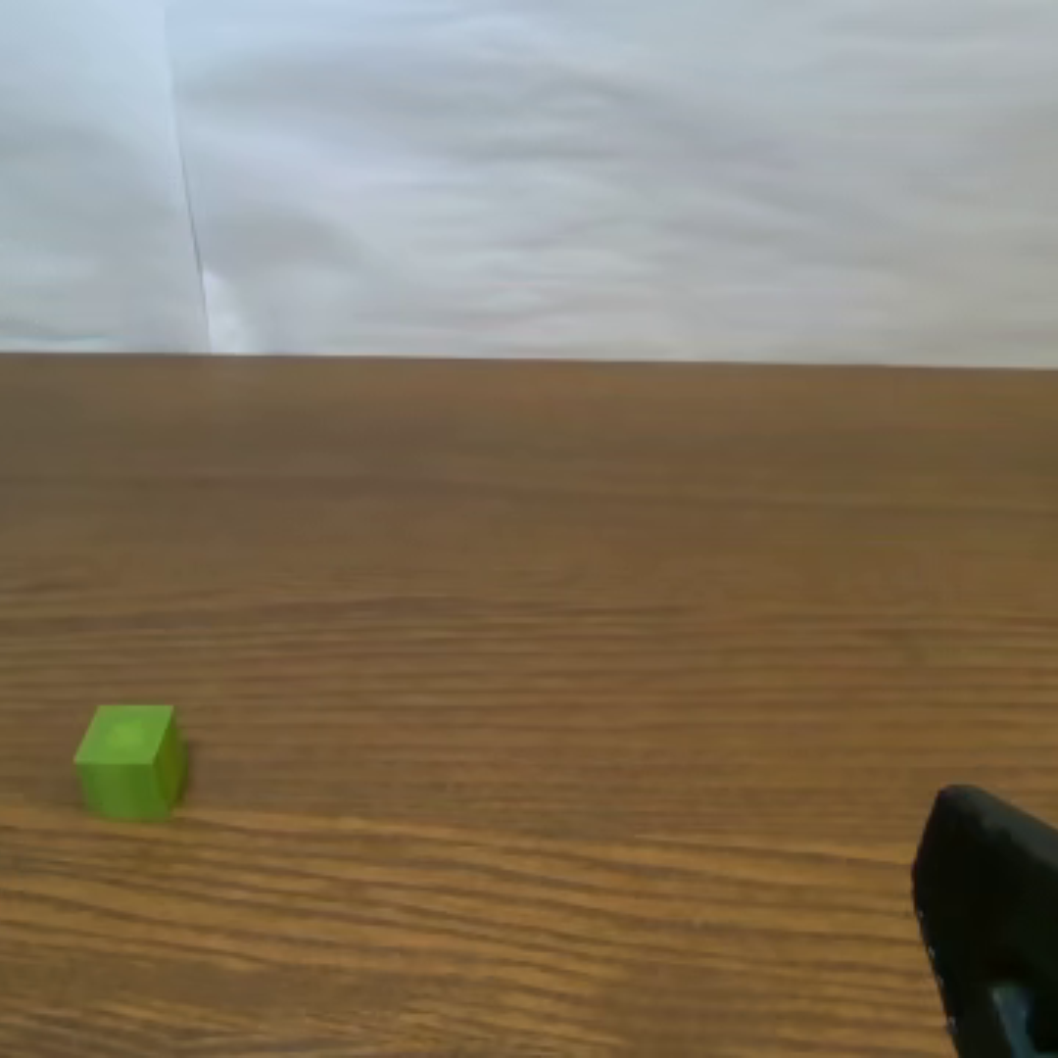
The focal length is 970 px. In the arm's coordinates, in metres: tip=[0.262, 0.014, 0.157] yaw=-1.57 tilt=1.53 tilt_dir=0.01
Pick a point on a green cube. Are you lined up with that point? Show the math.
Green cube: at (130, 759)
Where the gripper would land if it went straight down: below the image
Gap right in the image ~ -0.106 m
Gap up in the image ~ 0.155 m
Image right, in the arm's axes = (cos(yaw), sin(yaw)) = (cos(-1.57), sin(-1.57)) = (0.001, -1.000)
Image up, in the arm's axes = (-sin(yaw), cos(yaw)) = (1.000, 0.001)
Move = gap right * image right + gap up * image up = -0.106 * (0.001, -1.000) + 0.155 * (1.000, 0.001) = (0.155, 0.106) m
Target = tip + move = (0.262, 0.014) + (0.155, 0.106) = (0.417, 0.120) m
Length of the move = sqrt(0.155**2 + 0.106**2) = 0.188 m
Lined up (within 0.02 m)? 0.188 >= 0.02, so no
